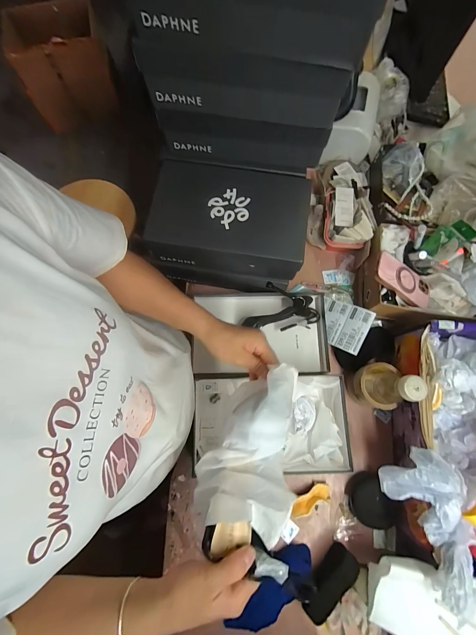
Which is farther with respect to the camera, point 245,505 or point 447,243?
point 447,243

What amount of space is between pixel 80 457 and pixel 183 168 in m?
0.52

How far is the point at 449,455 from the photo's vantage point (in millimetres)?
501

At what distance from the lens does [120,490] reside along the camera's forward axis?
281mm

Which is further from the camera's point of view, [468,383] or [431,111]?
[431,111]

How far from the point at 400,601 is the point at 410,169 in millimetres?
829

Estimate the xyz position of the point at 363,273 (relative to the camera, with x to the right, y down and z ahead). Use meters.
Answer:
(0.299, -0.106, 0.666)

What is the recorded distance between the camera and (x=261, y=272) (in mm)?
567

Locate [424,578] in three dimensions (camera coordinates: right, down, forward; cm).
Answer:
(28.6, 40.0, 42.9)

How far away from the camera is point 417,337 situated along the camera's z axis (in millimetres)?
543

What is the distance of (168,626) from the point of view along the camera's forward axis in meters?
0.28

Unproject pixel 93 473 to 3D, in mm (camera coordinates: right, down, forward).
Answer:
(-125, 135, 242)

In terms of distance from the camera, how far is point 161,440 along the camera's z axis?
1.124 ft

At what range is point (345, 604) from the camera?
20.22 inches

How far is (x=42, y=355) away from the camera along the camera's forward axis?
0.21 meters

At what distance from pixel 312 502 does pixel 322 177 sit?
755mm

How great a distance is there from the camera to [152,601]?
29.3 centimetres

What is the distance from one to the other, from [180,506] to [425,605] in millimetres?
444

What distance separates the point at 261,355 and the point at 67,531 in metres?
0.27

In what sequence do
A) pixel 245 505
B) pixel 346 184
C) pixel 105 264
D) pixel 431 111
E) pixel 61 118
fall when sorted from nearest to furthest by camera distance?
1. pixel 245 505
2. pixel 105 264
3. pixel 346 184
4. pixel 431 111
5. pixel 61 118

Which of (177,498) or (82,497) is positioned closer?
(82,497)

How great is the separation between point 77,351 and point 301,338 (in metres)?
0.51

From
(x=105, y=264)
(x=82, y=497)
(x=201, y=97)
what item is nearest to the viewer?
(x=82, y=497)
